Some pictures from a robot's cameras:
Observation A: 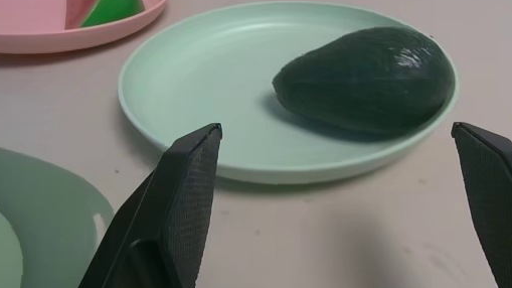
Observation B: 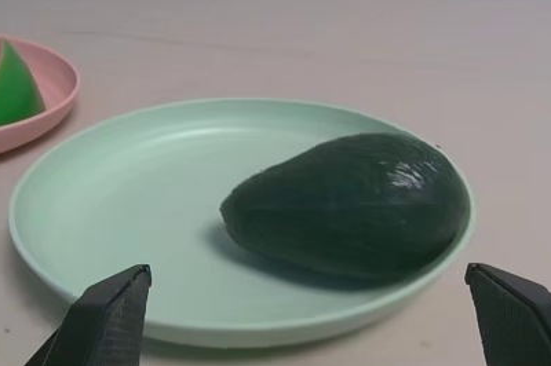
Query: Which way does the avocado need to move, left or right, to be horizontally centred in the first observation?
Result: Left
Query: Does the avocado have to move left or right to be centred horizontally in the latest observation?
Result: Left
